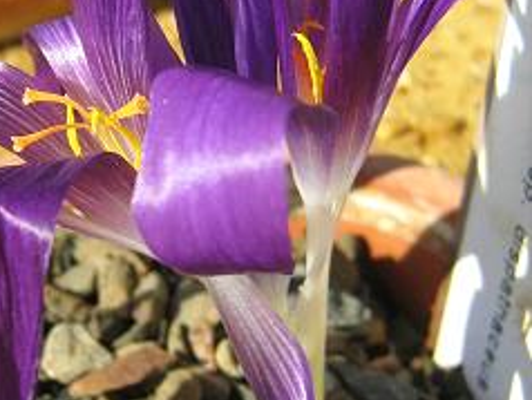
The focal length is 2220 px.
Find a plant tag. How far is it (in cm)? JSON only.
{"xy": [499, 244], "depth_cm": 28.0}
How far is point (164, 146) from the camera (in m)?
0.206
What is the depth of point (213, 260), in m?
0.202
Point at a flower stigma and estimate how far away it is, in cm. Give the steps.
Position in the image: (90, 126)
Opposite edges: (25, 106), (139, 137)
Span in pixels = sqrt((139 - 25)**2 + (137 - 106)**2) = 118 px
Real span ~ 1.3 cm
Distance = focal length * real span / span in pixels = 2220 * 1.3 / 118 = 24.5 cm
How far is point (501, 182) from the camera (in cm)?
27.5
